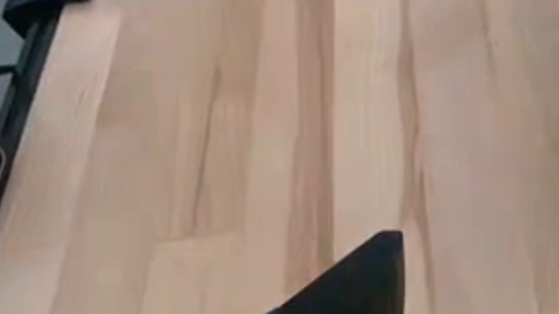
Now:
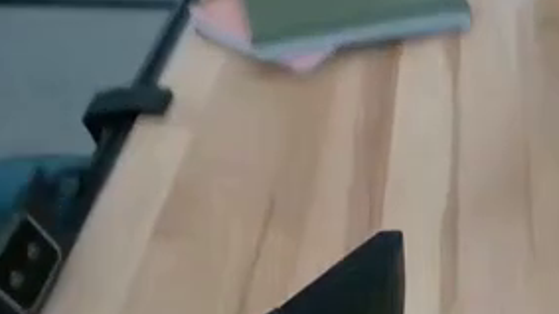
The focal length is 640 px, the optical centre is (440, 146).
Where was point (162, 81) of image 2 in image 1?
out of view
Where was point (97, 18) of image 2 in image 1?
out of view
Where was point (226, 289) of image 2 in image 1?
[182, 165]
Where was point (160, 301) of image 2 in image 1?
[117, 186]
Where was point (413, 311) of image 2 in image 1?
[377, 158]
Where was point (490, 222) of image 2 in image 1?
[448, 58]
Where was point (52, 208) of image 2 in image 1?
out of view
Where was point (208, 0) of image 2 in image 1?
out of view
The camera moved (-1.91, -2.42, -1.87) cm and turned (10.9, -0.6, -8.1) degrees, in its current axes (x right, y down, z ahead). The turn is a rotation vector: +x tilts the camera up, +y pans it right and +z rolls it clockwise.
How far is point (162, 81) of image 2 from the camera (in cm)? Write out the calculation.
Same point in image 1: out of view, so can't triangulate
Estimated depth ~ 46.7 cm
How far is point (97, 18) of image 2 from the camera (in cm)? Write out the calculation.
Same point in image 1: out of view, so can't triangulate
Estimated depth ~ 182.5 cm
